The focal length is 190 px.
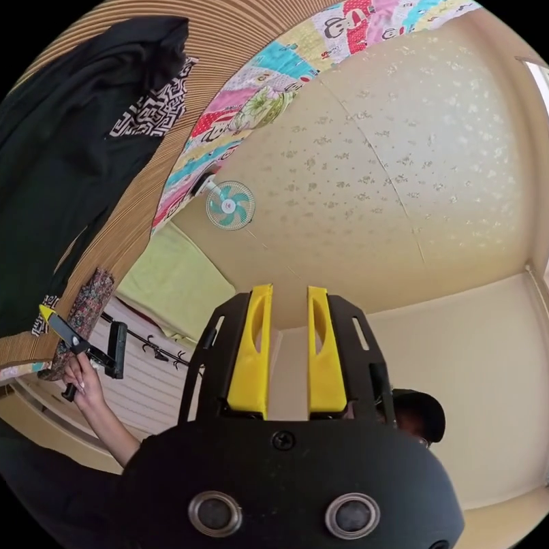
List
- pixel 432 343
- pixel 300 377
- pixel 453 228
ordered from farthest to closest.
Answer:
pixel 300 377 → pixel 432 343 → pixel 453 228

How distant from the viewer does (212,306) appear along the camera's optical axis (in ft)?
7.74

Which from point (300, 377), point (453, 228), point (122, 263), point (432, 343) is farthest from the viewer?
point (300, 377)

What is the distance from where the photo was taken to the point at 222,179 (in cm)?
154.2

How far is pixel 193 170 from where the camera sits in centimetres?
95.1

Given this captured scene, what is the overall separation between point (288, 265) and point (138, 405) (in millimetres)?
2398

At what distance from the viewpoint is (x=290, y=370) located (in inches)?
118.93

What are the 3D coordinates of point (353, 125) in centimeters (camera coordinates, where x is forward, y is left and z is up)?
(96.1, -47.7, 97.0)

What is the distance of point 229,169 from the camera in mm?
1468

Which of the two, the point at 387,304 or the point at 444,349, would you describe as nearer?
the point at 444,349

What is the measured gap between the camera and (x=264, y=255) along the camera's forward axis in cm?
214.6

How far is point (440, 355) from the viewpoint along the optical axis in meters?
1.57

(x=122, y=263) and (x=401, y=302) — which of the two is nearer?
(x=122, y=263)

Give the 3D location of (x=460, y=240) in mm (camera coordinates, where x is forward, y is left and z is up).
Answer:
(1255, -1727, 367)

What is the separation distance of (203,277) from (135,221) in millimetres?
1696

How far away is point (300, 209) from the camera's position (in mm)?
1583

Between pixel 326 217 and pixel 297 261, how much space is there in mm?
657

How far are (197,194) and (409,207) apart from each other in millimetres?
1653

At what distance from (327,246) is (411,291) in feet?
4.09

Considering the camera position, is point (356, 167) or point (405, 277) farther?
point (405, 277)

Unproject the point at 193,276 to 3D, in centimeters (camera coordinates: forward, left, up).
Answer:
(225.2, 98.9, -0.9)

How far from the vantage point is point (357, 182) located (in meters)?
1.26

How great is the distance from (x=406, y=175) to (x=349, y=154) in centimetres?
44.3
